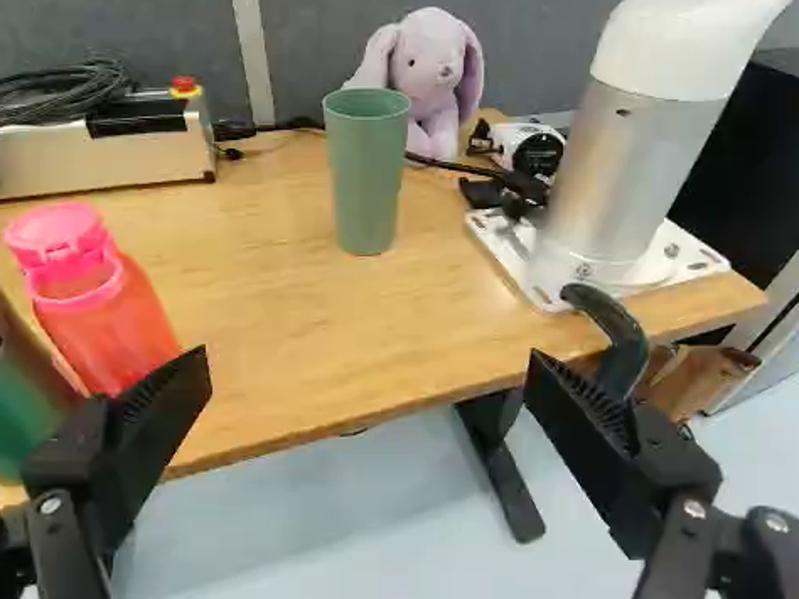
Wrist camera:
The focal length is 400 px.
> How wide should I open the fingers to get around the green cup in centimetres? No need to be exact.
7 cm
> Okay, and how long is the green cup in centimetres? No need to be exact.
18 cm
> Need depth of the pink bottle from the camera. In centimetres, please. No need to be exact.
25 cm
